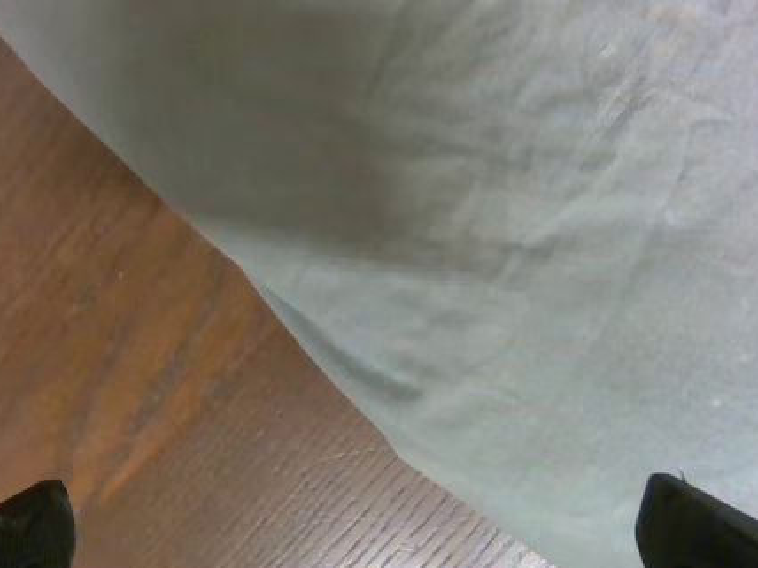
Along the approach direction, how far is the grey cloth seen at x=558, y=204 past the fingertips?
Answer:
11 centimeters
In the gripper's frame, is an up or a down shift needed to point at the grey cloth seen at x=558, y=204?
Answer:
Up
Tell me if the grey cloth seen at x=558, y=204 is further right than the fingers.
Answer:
Yep
